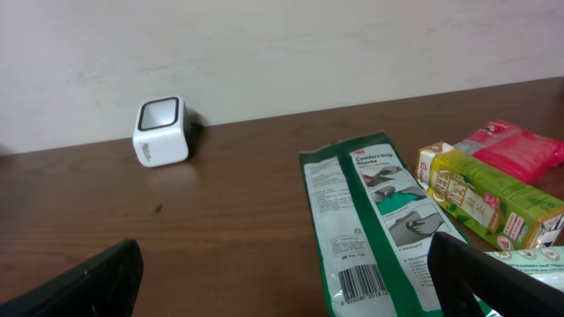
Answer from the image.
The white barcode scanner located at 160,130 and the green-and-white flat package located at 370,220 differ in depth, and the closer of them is the green-and-white flat package.
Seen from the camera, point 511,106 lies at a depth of 502 millimeters.
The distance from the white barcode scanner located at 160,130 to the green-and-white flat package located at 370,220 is 362 millimeters.
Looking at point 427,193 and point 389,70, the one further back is point 389,70.
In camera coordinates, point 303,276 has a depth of 278 millimeters.
